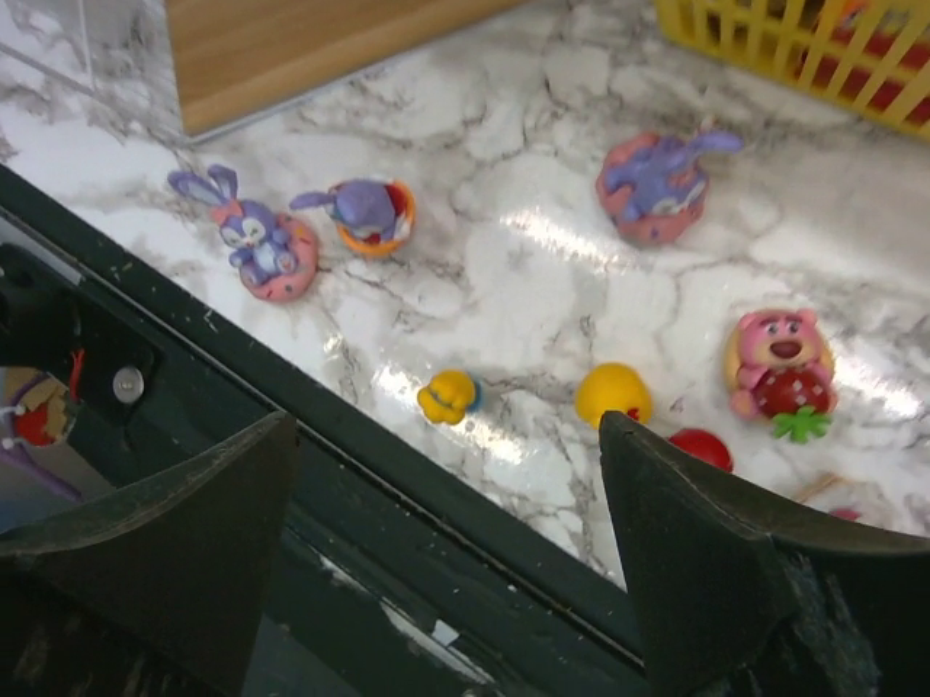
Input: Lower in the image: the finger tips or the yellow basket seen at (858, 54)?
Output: The finger tips
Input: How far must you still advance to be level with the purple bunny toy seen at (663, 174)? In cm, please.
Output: 16.2 cm
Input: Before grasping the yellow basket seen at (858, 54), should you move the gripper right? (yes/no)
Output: Yes
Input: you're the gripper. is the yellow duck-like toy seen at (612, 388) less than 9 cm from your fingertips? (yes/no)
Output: No
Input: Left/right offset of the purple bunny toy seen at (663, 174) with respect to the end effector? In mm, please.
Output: 102 mm right
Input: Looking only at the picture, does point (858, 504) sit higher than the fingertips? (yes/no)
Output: No
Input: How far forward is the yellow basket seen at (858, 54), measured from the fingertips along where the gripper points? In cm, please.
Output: 17.4 cm
